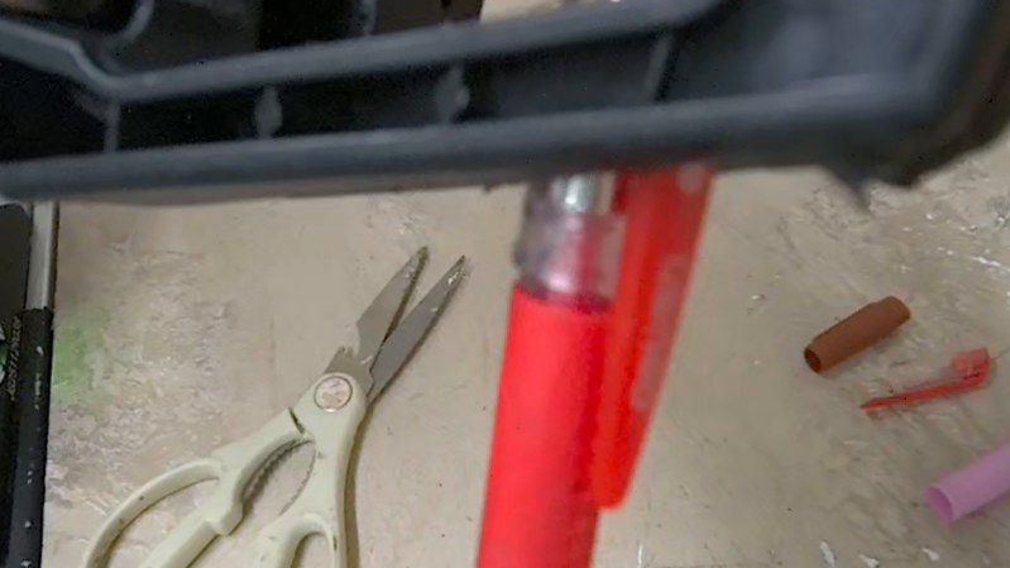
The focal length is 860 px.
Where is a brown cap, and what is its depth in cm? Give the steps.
Pixel: (874, 321)
Edges: (806, 363), (904, 304)
Size in the image = √((904 − 806)² + (363 − 304)²) = 114 px
Real size ≈ 4.5 cm
Distance from the camera = focal length × real size ÷ size in the image = 860 × 4.5 ÷ 114 = 33.9 cm
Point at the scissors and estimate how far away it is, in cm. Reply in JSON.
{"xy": [326, 416], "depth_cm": 33.2}
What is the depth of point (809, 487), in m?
0.301
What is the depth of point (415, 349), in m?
0.360
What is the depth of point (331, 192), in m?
0.067
